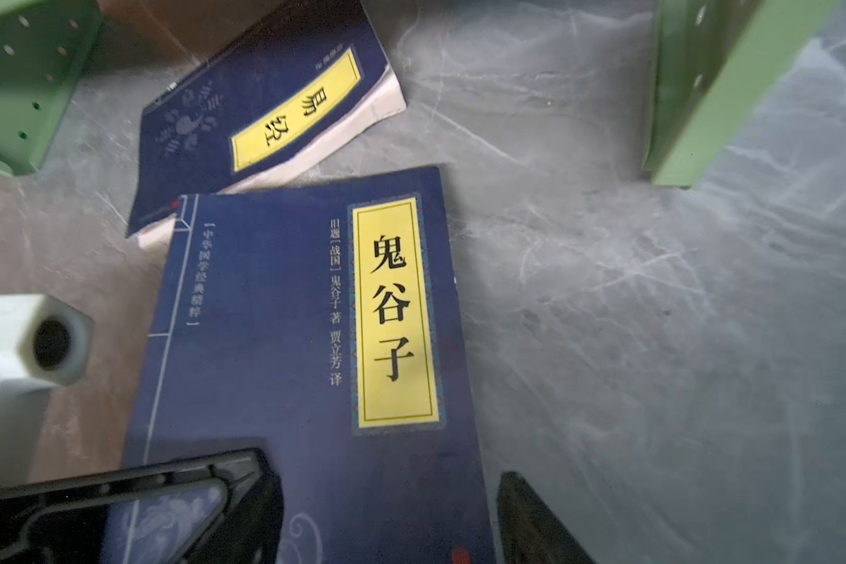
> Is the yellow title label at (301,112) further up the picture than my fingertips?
yes
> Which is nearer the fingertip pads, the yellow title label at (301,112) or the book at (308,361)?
book
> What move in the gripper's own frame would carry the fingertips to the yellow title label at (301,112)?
1.9 inches left / 3.2 inches up / 6.8 inches forward
